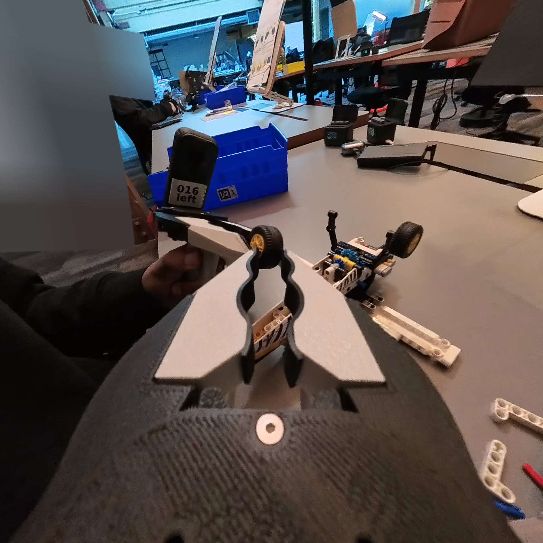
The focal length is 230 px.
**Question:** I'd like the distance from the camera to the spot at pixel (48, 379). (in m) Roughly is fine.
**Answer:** Roughly 0.20m.

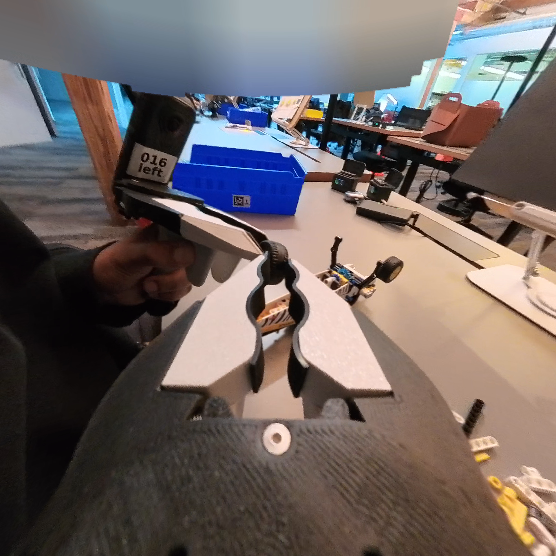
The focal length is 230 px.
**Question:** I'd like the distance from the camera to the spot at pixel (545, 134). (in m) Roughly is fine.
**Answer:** Roughly 0.35m.

